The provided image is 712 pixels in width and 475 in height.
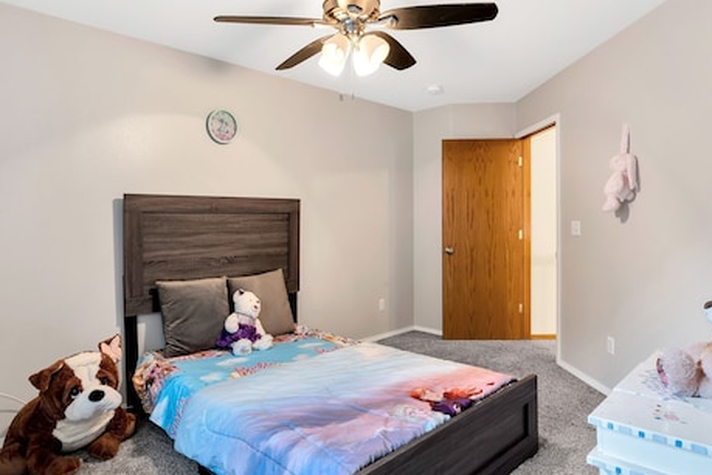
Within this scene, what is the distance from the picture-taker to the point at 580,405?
314cm

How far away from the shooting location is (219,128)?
128 inches

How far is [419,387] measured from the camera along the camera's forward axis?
2.26 meters

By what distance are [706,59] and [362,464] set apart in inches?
99.2

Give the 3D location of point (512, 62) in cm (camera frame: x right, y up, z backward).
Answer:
(115, 131, -351)

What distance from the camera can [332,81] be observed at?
388 cm

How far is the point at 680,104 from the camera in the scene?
2.60m

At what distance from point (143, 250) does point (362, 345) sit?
5.04 ft

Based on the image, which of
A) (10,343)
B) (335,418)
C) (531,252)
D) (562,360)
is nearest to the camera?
(335,418)

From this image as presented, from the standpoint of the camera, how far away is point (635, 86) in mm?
2932

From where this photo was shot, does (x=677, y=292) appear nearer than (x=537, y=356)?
Yes

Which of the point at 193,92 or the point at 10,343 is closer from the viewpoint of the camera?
the point at 10,343

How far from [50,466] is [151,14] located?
2428 millimetres

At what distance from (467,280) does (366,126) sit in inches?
72.9

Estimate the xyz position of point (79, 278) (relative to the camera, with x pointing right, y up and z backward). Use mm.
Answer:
(-1670, -247, -2585)

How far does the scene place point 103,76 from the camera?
2.65m

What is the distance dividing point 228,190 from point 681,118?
281cm

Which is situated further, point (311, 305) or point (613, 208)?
point (311, 305)

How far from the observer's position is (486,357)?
4146 mm

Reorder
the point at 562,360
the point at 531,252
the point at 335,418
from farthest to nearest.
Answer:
1. the point at 531,252
2. the point at 562,360
3. the point at 335,418

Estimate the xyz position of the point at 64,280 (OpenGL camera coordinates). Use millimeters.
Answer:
(-1725, -251, -2520)

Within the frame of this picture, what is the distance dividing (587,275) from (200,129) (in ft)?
10.0

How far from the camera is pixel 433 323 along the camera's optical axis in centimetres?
495
